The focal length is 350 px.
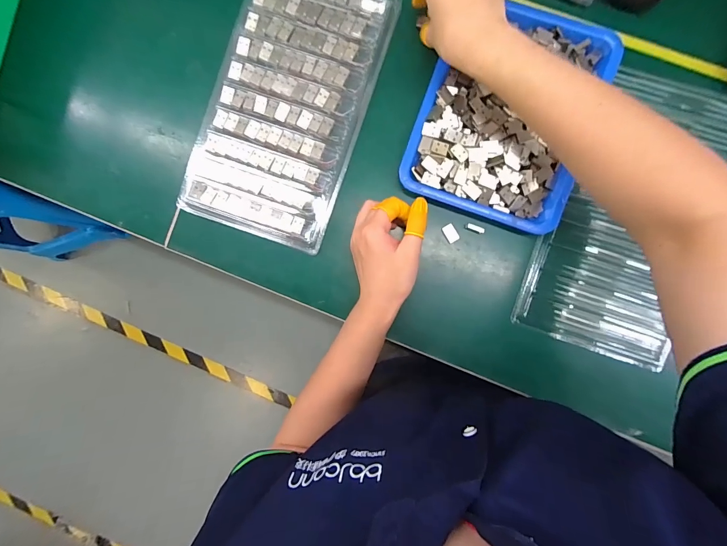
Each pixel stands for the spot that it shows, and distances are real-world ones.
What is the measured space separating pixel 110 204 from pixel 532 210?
1.588 feet

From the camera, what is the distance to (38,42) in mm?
430

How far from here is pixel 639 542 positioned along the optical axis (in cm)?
16.7

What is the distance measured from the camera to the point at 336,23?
37.8 cm

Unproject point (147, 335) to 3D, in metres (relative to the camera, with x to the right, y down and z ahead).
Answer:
(-0.753, 0.217, 1.214)

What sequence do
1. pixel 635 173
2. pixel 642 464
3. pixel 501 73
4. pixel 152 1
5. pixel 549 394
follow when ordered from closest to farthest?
pixel 642 464 < pixel 635 173 < pixel 501 73 < pixel 549 394 < pixel 152 1

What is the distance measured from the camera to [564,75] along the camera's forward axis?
264 mm

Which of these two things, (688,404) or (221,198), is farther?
(221,198)

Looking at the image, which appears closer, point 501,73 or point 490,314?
point 501,73

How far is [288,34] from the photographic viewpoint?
38.3 centimetres

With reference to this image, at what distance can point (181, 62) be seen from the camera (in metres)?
0.42

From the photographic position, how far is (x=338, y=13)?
14.86 inches

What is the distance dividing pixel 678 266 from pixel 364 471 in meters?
0.26

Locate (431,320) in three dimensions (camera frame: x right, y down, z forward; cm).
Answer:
(7.8, 5.4, 39.9)

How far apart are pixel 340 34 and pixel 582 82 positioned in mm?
252

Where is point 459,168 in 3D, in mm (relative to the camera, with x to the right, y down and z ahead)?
(99, -107, 359)

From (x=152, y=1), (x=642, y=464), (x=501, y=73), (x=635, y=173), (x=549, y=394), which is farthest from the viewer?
(x=152, y=1)

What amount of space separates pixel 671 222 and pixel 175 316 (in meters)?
1.26

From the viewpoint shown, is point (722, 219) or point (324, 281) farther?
point (324, 281)

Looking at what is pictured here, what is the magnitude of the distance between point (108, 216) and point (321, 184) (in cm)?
26.3

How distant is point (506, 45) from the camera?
0.28 m

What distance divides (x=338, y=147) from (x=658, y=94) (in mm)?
372

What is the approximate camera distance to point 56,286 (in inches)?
48.98
